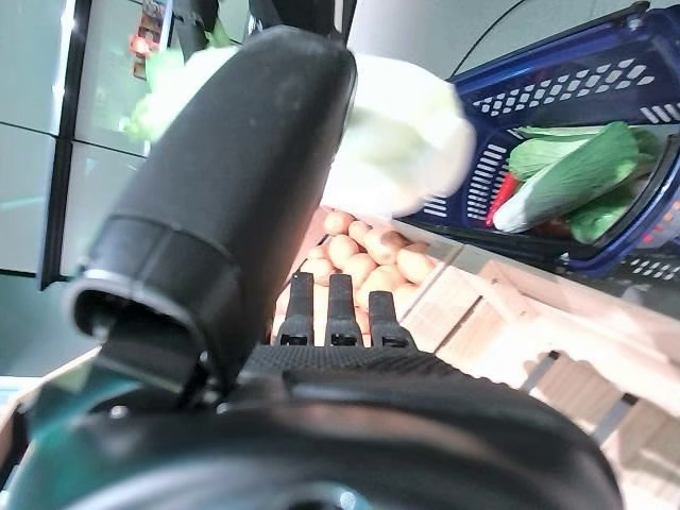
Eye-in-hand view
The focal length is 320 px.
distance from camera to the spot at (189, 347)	5.5cm
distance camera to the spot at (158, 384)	5.3cm
